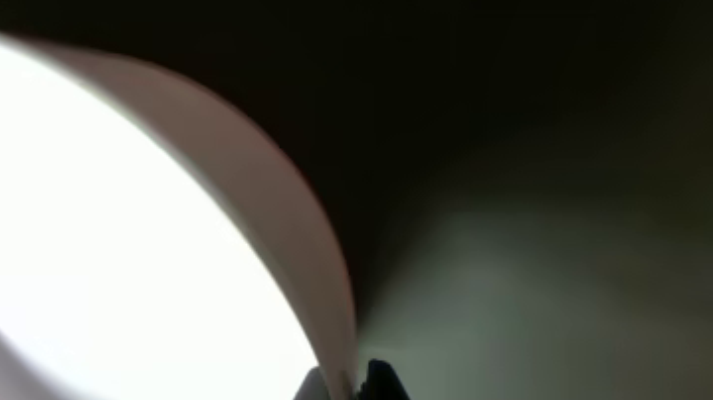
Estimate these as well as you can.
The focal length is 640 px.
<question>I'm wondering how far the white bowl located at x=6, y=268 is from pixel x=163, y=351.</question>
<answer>Around 1.5 inches.</answer>
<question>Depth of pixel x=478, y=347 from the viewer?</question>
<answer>Around 5.3 inches.</answer>
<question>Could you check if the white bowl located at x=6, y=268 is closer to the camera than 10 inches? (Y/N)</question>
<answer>Y.</answer>
